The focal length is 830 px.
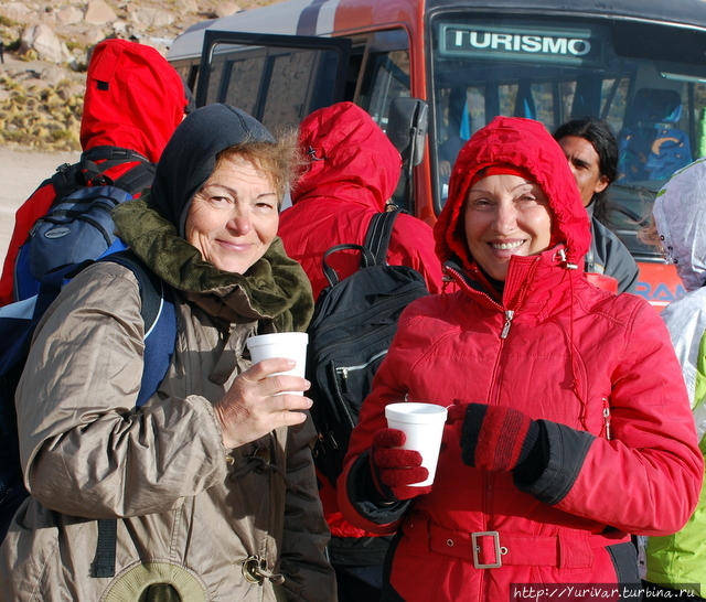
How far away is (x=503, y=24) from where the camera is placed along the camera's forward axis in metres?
5.21

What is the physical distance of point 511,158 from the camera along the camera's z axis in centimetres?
210

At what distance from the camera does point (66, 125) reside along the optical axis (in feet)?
99.8

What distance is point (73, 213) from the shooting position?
3.17 m

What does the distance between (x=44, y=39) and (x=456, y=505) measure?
1672 inches

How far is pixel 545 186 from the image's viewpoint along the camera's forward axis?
6.83 ft

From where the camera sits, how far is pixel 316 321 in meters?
2.81

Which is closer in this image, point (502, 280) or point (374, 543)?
point (502, 280)

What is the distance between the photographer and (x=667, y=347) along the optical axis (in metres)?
1.92

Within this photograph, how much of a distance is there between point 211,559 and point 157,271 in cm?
69

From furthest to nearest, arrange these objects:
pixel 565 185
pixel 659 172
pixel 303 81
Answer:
pixel 303 81 > pixel 659 172 > pixel 565 185

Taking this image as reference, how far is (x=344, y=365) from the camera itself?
2.71 metres

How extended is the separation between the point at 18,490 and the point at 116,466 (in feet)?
1.43

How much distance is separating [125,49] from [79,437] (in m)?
2.89

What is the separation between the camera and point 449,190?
2.29 meters

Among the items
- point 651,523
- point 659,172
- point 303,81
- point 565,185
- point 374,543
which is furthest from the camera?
point 303,81

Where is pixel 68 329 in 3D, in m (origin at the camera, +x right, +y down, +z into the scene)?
(-0.61, 0.06, 1.79)

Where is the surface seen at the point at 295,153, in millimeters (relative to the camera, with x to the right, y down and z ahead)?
(-173, -439, 2465)

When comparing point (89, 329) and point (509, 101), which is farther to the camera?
point (509, 101)

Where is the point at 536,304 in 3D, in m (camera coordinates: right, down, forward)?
(0.45, 0.01, 2.01)

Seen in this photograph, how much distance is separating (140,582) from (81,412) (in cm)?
42

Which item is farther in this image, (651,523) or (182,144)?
(182,144)

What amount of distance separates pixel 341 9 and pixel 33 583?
5316mm
